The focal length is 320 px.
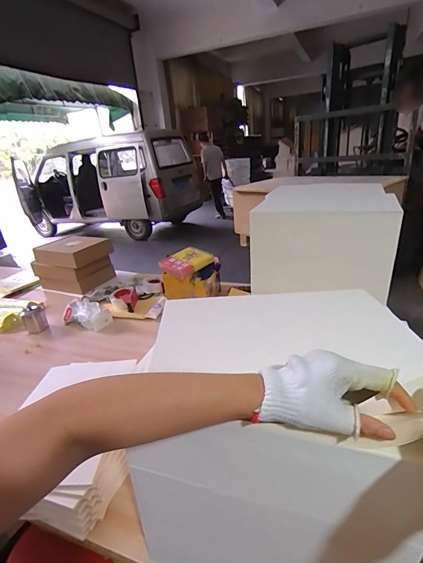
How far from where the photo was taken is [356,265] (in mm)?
897

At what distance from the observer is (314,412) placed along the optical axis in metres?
0.31

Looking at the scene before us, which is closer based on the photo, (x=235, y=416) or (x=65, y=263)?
(x=235, y=416)

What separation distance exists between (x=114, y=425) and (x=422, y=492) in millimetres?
312

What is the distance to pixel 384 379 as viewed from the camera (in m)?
0.30

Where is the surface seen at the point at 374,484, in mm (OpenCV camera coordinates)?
(172, 214, 330)

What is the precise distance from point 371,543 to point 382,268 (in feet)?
2.16

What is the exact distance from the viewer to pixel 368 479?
1.086 ft

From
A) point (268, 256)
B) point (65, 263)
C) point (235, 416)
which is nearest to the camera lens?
point (235, 416)

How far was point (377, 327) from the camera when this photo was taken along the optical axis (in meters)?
0.53

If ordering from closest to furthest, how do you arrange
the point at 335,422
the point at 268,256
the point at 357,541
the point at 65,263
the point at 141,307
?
the point at 335,422 < the point at 357,541 < the point at 268,256 < the point at 141,307 < the point at 65,263

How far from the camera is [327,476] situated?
0.35 meters

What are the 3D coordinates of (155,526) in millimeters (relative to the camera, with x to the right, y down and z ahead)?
(-92, 402, 514)

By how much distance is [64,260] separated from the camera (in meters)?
1.77

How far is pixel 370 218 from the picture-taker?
844 millimetres

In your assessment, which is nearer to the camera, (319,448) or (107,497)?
(319,448)

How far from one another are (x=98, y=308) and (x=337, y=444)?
122.5 cm

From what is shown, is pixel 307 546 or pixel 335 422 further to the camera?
pixel 307 546

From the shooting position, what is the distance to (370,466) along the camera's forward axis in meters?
0.32

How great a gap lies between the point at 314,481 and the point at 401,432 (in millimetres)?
118

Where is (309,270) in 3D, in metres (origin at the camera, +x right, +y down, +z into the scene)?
(0.295, -0.034, 0.961)

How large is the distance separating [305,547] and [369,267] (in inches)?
26.87

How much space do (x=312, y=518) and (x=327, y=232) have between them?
2.314 feet
